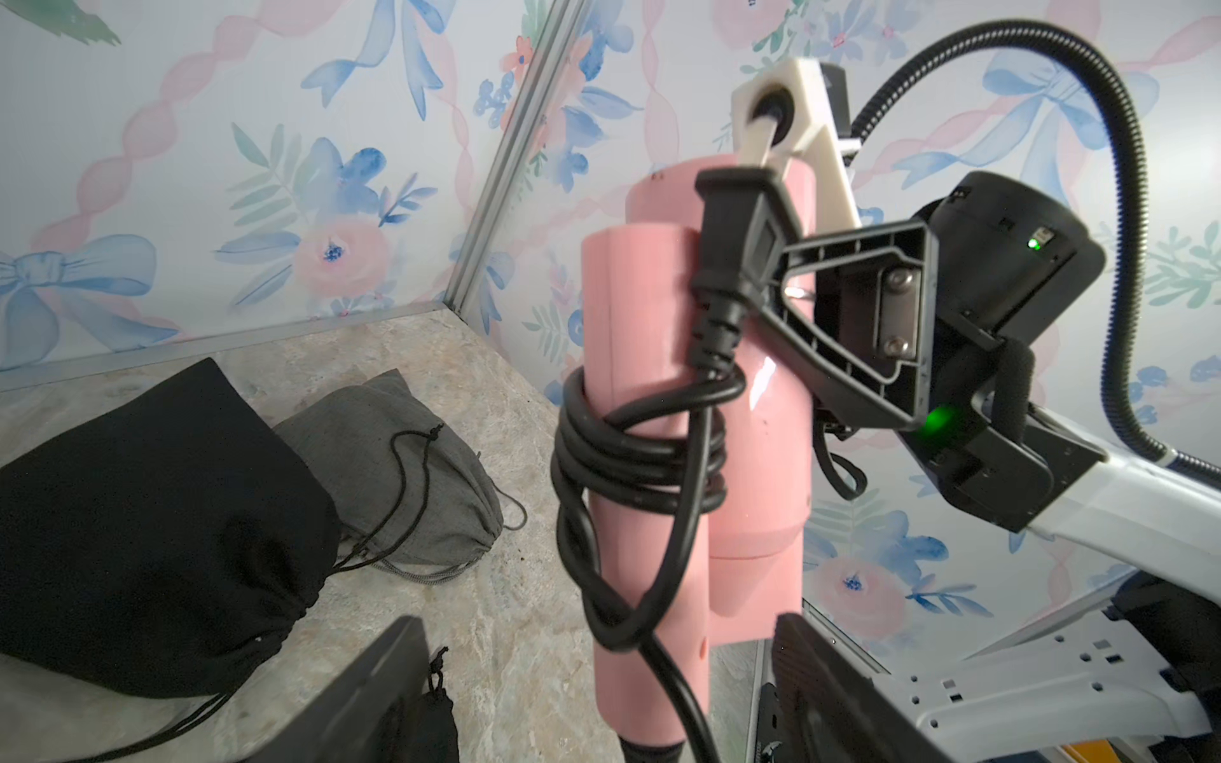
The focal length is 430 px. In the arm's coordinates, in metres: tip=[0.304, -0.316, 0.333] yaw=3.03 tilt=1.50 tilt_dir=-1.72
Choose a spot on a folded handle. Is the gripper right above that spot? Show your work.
Folded handle: at (634, 316)
Spot straight below the gripper: (596, 635)
Error right in the picture ≈ -0.019 m (measured parallel to the ground, though from here the point appears right of the landing spot)
Error up in the picture ≈ 0.038 m
Picture right, in the arm's axes = (cos(yaw), sin(yaw)) = (cos(3.03), sin(3.03)) = (-0.994, 0.111)
Picture up, in the arm's axes = (-sin(yaw), cos(yaw)) = (-0.111, -0.994)
Move = error right · picture right + error up · picture up = -0.019 · (-0.994, 0.111) + 0.038 · (-0.111, -0.994) = (0.015, -0.040) m
New position = tip + move = (0.304, -0.316) + (0.015, -0.040) = (0.319, -0.356) m
Distance to move = √(0.015² + (-0.040)²) = 0.043 m
Lined up (within 0.02 m)? 0.043 ≥ 0.02, so no
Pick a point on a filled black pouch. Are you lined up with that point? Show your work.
Filled black pouch: at (145, 528)
Spot straight below the gripper: (596, 635)
Error right in the picture ≈ -0.189 m
Error up in the picture ≈ 0.124 m
Picture right, in the arm's axes = (cos(yaw), sin(yaw)) = (cos(3.03), sin(3.03)) = (-0.994, 0.111)
Picture up, in the arm's axes = (-sin(yaw), cos(yaw)) = (-0.111, -0.994)
Move = error right · picture right + error up · picture up = -0.189 · (-0.994, 0.111) + 0.124 · (-0.111, -0.994) = (0.174, -0.144) m
New position = tip + move = (0.304, -0.316) + (0.174, -0.144) = (0.478, -0.460) m
Distance to move = √(0.174² + (-0.144)²) = 0.226 m
Lined up (within 0.02 m)? 0.226 ≥ 0.02, so no
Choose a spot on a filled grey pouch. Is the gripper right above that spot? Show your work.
Filled grey pouch: at (409, 463)
Spot straight below the gripper: (596, 635)
Error right in the picture ≈ -0.075 m
Error up in the picture ≈ 0.265 m
Picture right, in the arm's axes = (cos(yaw), sin(yaw)) = (cos(3.03), sin(3.03)) = (-0.994, 0.111)
Picture up, in the arm's axes = (-sin(yaw), cos(yaw)) = (-0.111, -0.994)
Move = error right · picture right + error up · picture up = -0.075 · (-0.994, 0.111) + 0.265 · (-0.111, -0.994) = (0.045, -0.272) m
New position = tip + move = (0.304, -0.316) + (0.045, -0.272) = (0.349, -0.588) m
Distance to move = √(0.045² + (-0.272)²) = 0.276 m
Lined up (within 0.02 m)? 0.276 ≥ 0.02, so no
